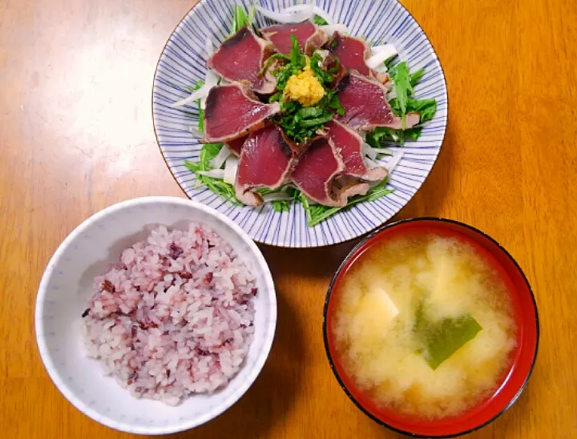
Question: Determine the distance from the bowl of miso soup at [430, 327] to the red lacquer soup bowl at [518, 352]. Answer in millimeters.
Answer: 49

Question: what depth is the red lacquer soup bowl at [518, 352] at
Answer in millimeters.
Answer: 435

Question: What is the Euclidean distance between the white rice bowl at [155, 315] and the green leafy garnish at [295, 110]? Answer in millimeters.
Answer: 143

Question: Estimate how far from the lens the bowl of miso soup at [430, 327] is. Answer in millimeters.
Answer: 431

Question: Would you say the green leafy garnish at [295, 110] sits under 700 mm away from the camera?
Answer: Yes.

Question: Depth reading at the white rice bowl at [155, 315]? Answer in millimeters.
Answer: 433

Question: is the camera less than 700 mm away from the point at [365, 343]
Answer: Yes.

